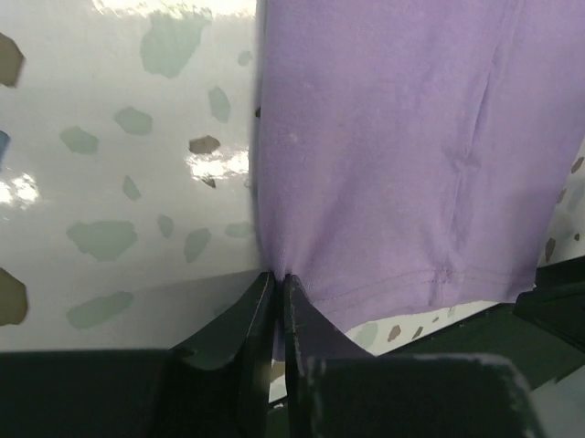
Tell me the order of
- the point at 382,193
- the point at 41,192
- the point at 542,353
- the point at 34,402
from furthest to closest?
the point at 542,353, the point at 382,193, the point at 41,192, the point at 34,402

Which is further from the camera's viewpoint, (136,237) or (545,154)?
(545,154)

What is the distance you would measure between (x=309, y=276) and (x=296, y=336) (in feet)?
0.236

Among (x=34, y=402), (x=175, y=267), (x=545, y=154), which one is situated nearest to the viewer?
(x=34, y=402)

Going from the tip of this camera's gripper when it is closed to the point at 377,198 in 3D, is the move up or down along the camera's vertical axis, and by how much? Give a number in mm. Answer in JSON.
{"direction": "up", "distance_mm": 35}

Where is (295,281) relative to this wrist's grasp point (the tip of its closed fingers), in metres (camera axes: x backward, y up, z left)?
(0.019, 0.003, -0.007)

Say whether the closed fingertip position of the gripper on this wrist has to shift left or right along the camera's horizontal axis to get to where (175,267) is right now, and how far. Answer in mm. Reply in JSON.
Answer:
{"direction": "left", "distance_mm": 37}

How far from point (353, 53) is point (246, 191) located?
65mm

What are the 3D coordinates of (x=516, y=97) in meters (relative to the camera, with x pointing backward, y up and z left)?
(-0.183, 0.065, -0.114)

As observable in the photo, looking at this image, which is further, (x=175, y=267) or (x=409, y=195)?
(x=409, y=195)

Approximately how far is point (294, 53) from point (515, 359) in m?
0.294

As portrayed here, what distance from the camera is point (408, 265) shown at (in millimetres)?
182

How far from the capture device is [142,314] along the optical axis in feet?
0.429

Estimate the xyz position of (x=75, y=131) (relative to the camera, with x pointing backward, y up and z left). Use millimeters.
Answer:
(-103, 26, 65)

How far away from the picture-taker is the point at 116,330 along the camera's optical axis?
5.05 inches

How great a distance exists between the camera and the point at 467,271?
0.682 ft

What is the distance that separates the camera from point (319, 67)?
0.417 ft

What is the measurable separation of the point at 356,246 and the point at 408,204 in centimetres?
3.2

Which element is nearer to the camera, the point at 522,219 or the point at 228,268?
the point at 228,268

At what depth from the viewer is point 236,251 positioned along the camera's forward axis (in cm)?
14.0

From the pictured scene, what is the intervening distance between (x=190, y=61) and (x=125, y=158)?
0.120 feet

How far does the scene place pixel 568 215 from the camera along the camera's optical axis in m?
0.256

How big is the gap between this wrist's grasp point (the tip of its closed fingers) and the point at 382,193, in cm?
6.0

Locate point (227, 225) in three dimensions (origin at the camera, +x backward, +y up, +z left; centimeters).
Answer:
(-13.5, -0.1, 2.7)

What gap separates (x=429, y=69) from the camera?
0.150 metres

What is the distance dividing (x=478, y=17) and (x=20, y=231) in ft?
0.630

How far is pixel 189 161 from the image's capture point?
120 millimetres
